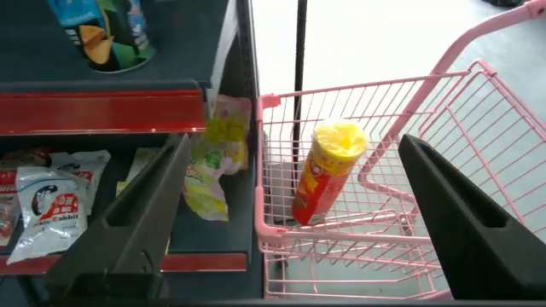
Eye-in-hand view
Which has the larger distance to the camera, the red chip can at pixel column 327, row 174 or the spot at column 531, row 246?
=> the red chip can at pixel column 327, row 174
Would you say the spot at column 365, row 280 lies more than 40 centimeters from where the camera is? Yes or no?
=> yes
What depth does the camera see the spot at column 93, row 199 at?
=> 64.1 centimeters
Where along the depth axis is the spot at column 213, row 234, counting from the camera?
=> 59.3 centimeters
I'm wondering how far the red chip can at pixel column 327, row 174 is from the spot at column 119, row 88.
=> 26.8 centimeters
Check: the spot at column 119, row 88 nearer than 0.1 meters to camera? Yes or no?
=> no
